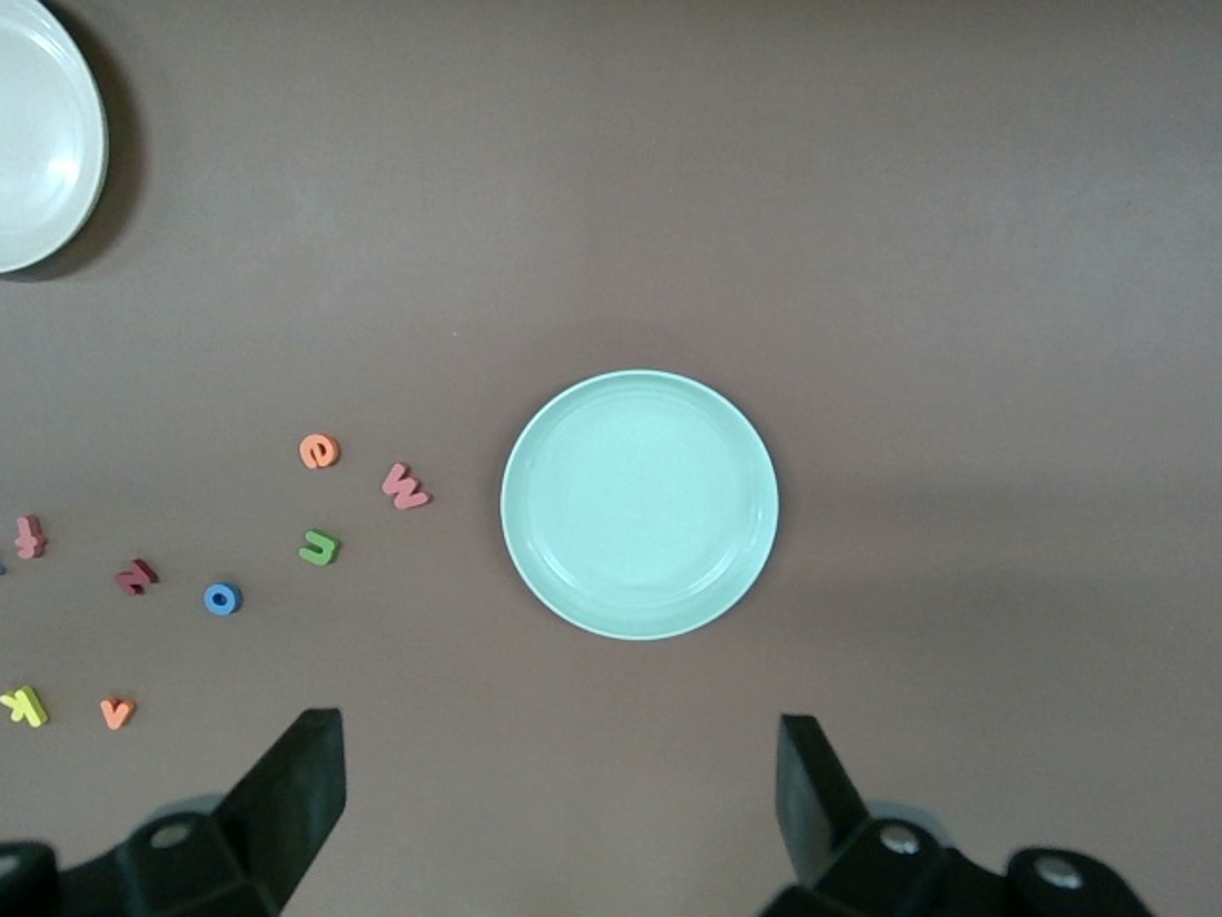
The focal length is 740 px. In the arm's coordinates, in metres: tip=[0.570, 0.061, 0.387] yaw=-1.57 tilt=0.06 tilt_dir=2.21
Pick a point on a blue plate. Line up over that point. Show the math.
Blue plate: at (638, 491)
Spot straight below the gripper: (619, 464)
Gap right in the picture ~ 0.013 m
Gap up in the picture ~ -0.020 m
Picture right, in the arm's axes = (cos(yaw), sin(yaw)) = (cos(-1.57), sin(-1.57)) = (0.001, -1.000)
Picture up, in the arm's axes = (-sin(yaw), cos(yaw)) = (1.000, 0.001)
Move = gap right * picture right + gap up * picture up = 0.013 * (0.001, -1.000) + (-0.020) * (1.000, 0.001) = (-0.020, -0.013) m
New position = tip + move = (0.570, 0.061) + (-0.020, -0.013) = (0.550, 0.048) m
Length of the move = sqrt((-0.020)**2 + (-0.013)**2) = 0.024 m
Lined up before moving (within 0.02 m)? 0.024 >= 0.02, so no
